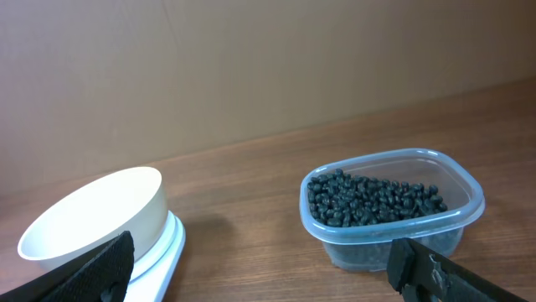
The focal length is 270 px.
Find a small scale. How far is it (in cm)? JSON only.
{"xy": [155, 265], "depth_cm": 32.5}
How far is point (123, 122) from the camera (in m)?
0.652
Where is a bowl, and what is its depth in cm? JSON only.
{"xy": [356, 244], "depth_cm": 23.2}
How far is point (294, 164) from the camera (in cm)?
49.5
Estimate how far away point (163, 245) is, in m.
0.339
